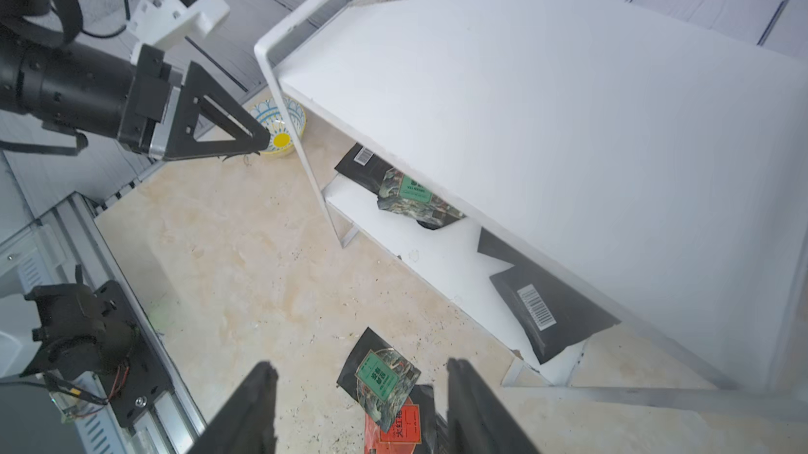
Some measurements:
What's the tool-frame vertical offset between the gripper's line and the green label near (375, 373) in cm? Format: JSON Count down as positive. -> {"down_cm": 31.1}
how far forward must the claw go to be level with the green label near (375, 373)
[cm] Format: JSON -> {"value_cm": 21.4}
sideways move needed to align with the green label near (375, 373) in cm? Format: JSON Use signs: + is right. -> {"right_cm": 1.3}
